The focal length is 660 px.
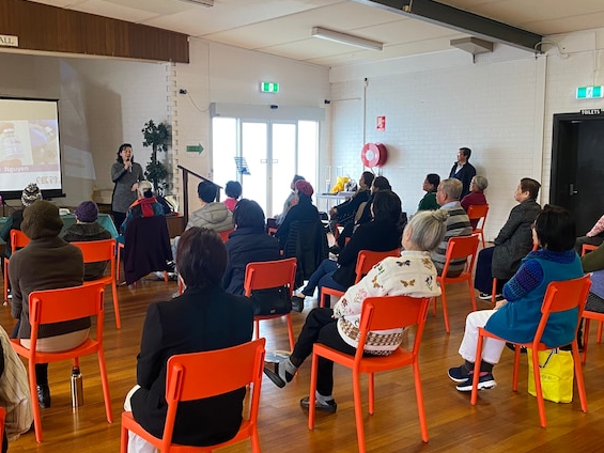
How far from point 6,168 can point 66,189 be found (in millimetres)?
2077

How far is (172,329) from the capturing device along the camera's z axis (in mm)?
2227

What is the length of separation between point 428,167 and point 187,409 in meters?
9.49

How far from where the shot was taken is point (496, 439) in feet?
10.8

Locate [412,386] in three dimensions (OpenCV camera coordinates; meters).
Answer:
(0.66, 0.97, 4.02)

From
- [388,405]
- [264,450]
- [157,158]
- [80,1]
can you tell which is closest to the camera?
[264,450]

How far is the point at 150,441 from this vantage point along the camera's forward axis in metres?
2.25

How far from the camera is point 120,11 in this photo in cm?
866

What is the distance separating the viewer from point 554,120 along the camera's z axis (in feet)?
31.5

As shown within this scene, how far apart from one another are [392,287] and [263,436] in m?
0.98

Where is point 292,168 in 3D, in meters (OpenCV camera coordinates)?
(-0.19, -1.08, 12.34)

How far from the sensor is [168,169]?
10.1 meters

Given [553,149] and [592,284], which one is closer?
[592,284]

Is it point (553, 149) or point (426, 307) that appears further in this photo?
point (553, 149)

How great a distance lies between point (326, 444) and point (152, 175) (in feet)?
24.2

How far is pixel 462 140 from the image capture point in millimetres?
10677

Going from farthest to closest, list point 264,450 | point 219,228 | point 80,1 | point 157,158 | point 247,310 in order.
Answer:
point 157,158 → point 80,1 → point 219,228 → point 264,450 → point 247,310

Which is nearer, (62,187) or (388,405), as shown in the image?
(388,405)

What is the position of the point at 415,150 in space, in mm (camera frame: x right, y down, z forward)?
(1898, -1285, 11372)

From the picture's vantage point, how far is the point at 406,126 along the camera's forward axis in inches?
454

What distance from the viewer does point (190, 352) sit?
7.42ft

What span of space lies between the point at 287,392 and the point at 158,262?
9.24ft

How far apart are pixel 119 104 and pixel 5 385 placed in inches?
380
